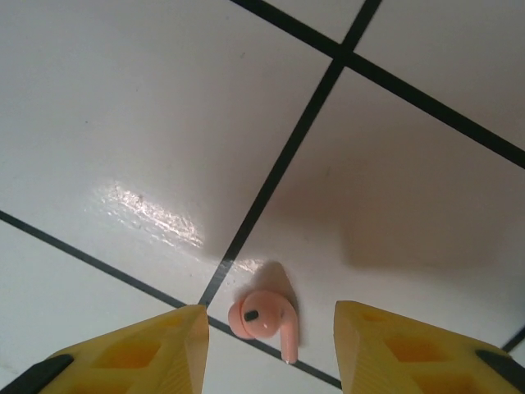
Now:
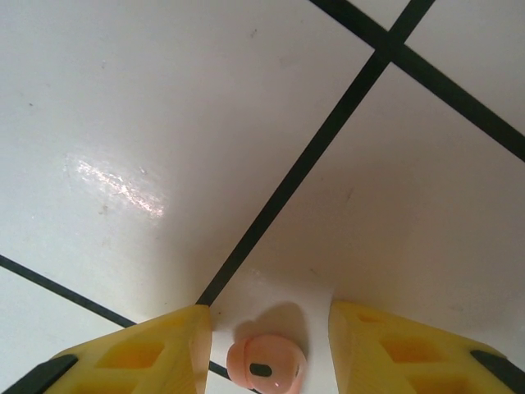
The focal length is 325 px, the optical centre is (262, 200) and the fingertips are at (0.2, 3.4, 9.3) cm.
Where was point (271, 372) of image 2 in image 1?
[259, 315]
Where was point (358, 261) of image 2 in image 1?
[337, 228]
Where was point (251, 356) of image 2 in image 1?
[245, 309]
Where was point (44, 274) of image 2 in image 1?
[95, 256]
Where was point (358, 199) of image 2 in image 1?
[333, 176]
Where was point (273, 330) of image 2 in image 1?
[263, 287]
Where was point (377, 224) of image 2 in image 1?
[350, 196]
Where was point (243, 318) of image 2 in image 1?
[240, 283]
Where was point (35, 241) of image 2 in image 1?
[88, 229]
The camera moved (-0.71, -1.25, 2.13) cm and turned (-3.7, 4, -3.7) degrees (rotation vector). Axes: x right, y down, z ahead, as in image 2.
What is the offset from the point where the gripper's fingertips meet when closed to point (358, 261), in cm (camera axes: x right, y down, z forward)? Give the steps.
In image 1: (337, 228)
Lens distortion: small
Corrected for the turn = (337, 228) rotated by (3.7, -4, 3.7) degrees = (312, 211)
Disparity in y = 211 − 261 = -50 px
Pixels from centre = 211 − 200 = 11 px
Depth = (focal length × move down − pixels from centre × move ahead) ÷ disparity = (325 × (-1.25) − 11 × 2.13) ÷ (-50) = (-406.25 − 23.43) ÷ (-50) = -429.68 ÷ (-50) = 8.6 cm
Right of the camera = (x − centre x) × depth ÷ focal length = (358 − 262) × 8.6 ÷ 325 = 2.5 cm
Down from the camera = (y − centre y) × depth ÷ focal length = (261 − 200) × 8.6 ÷ 325 = 1.6 cm
From the fingertips = (right, down, depth) − fingertips = (2.5, 1.6, 8.6) − (0.2, 3.4, 9.3) = (2.3, -1.8, -0.7) cm
If I closed now, would that point be between the fingertips? no
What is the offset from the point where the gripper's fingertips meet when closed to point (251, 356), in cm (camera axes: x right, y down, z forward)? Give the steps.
In image 1: (245, 309)
Lens distortion: small
Corrected for the turn = (245, 309) rotated by (3.7, -4, 3.7) degrees = (216, 285)
Disparity in y = 285 − 356 = -71 px
Pixels from centre = 285 − 200 = 85 px
Depth = (focal length × move down − pixels from centre × move ahead) ÷ disparity = (325 × (-1.25) − 85 × 2.13) ÷ (-71) = (-406.25 − 181.05) ÷ (-71) = -587.3 ÷ (-71) = 8.3 cm
Right of the camera = (x − centre x) × depth ÷ focal length = (251 − 262) × 8.3 ÷ 325 = -0.3 cm
Down from the camera = (y − centre y) × depth ÷ focal length = (356 − 200) × 8.3 ÷ 325 = 4.0 cm
From the fingertips = (right, down, depth) − fingertips = (-0.3, 4.0, 8.3) − (0.2, 3.4, 9.3) = (-0.5, 0.6, -1.0) cm
If I closed now, would that point be between the fingertips? yes
